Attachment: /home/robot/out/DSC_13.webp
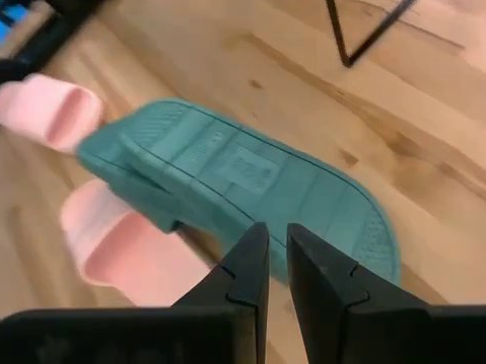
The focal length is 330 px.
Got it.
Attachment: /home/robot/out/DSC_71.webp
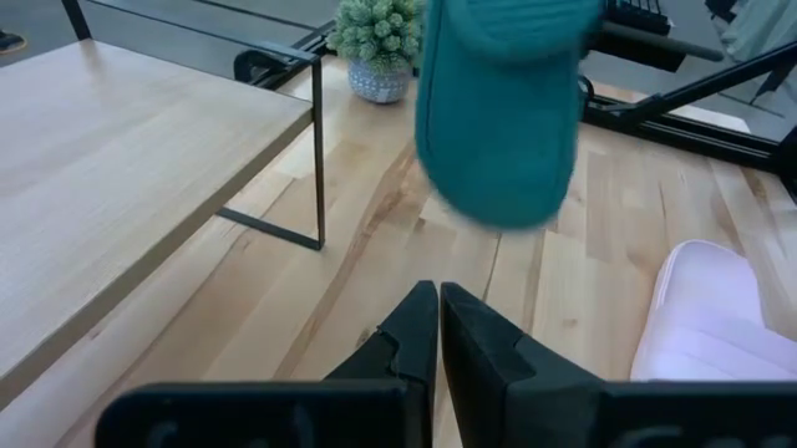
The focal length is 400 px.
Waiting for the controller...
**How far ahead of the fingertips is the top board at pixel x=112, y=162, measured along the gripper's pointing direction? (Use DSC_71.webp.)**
110 mm

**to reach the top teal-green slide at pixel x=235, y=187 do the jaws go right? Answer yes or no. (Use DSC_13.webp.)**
No

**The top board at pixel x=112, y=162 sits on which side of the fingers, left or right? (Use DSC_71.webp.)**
Left

